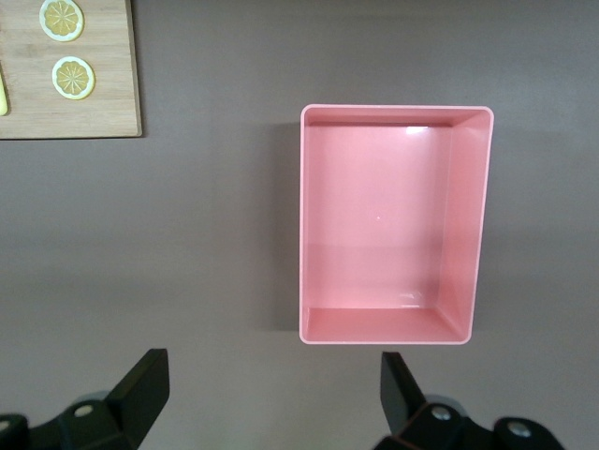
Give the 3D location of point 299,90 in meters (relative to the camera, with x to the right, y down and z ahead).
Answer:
(-0.003, -0.201, 0.534)

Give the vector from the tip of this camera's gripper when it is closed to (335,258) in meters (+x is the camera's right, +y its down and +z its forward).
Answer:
(0.065, -0.009, 0.420)

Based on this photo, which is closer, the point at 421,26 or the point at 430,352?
the point at 421,26

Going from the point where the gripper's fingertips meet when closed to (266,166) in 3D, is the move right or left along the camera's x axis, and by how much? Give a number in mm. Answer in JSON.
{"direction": "left", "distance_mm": 44}

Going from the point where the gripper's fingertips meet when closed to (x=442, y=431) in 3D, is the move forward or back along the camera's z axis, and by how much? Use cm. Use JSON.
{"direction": "back", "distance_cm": 6.7}

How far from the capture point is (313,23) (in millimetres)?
516

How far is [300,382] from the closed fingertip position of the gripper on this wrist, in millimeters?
510

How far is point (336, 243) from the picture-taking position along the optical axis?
0.58 metres

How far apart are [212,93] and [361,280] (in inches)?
14.59

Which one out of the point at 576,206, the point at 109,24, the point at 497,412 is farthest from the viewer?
the point at 497,412

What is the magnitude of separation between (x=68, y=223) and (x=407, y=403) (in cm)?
61.5

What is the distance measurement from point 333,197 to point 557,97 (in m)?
0.36

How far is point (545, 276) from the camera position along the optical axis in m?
0.59

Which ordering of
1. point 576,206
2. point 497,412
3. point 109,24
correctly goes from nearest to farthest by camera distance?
point 109,24 < point 576,206 < point 497,412

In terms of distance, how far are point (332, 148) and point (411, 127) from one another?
122 millimetres

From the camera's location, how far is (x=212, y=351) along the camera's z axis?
24.28 inches

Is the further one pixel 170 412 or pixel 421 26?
pixel 170 412

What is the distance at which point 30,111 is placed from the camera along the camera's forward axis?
0.53m

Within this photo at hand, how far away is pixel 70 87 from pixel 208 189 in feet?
0.80

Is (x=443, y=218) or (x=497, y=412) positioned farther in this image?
(x=497, y=412)

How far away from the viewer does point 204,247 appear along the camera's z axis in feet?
1.91

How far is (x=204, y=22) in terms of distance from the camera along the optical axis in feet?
1.69

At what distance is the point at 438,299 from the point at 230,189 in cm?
37.9

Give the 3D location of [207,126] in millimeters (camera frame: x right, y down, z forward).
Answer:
(-142, -151, 544)

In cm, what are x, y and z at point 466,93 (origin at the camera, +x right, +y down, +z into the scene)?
(24.4, -19.8, 53.4)

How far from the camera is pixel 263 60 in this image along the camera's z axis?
52.6 cm

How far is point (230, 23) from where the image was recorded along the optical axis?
0.52 metres
